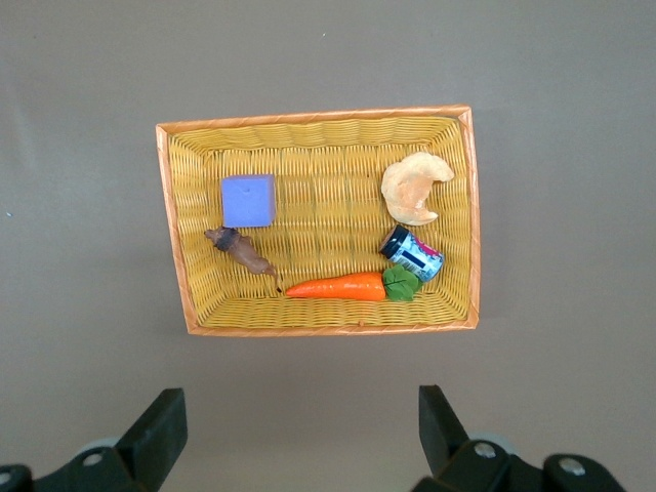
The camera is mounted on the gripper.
Operator: Estimate the basket's real width, not how big it looks in the image.
a) 28 in
b) 15 in
c) 90 in
d) 50 in
Robot: b) 15 in
Operator: Could you estimate how far the basket is from the camera?
a) 45 in
b) 21 in
c) 10 in
d) 5 in
Robot: b) 21 in
